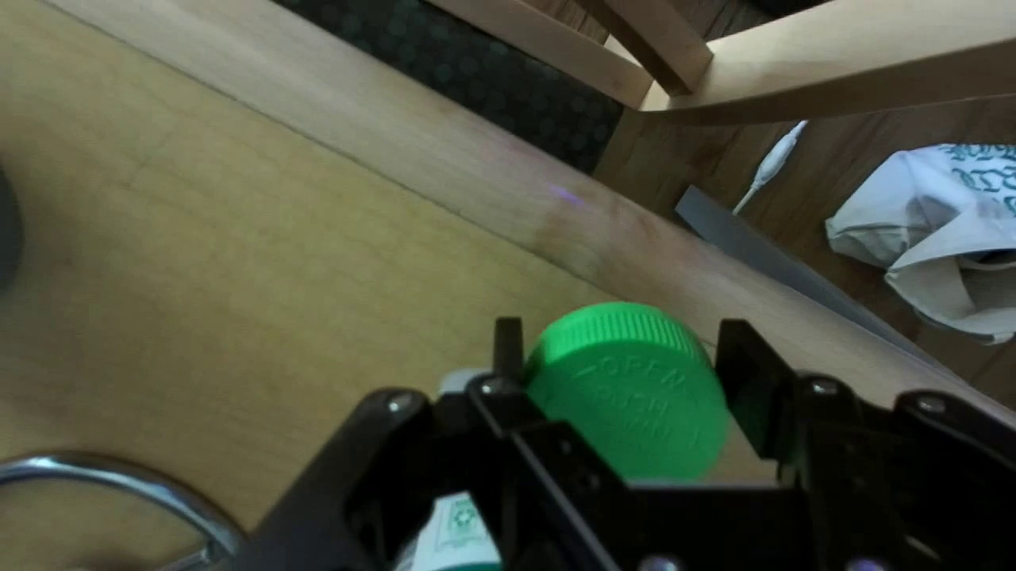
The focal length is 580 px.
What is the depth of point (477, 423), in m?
0.115
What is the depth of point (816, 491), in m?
0.085
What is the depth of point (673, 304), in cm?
19.3
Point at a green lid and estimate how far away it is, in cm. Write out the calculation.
Pixel: (628, 405)
Opposite edges: (553, 322), (718, 454)
Span in pixels = √((718 - 553)² + (454 - 322)²) = 211 px
Real span ≈ 5.8 cm
Distance from the camera = focal length · real span / span in pixels = 580 · 5.8 / 211 = 15.9 cm
